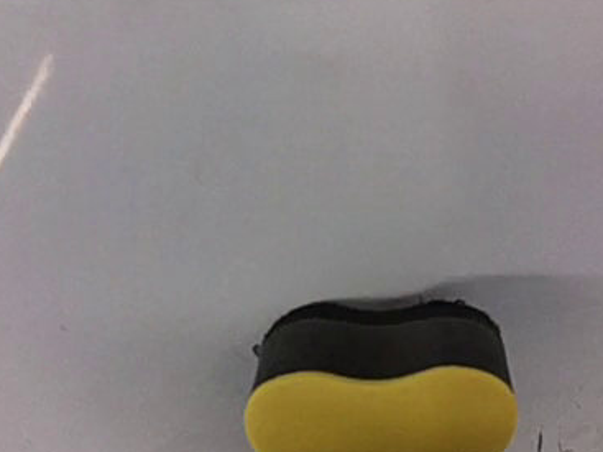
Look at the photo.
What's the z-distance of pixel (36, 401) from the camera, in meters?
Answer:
0.088m
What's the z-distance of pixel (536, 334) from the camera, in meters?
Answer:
0.101m
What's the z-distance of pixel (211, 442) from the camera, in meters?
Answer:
0.101m
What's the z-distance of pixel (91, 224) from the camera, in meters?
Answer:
0.073m
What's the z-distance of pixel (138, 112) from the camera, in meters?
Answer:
0.066m
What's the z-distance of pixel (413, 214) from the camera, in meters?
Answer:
0.081m
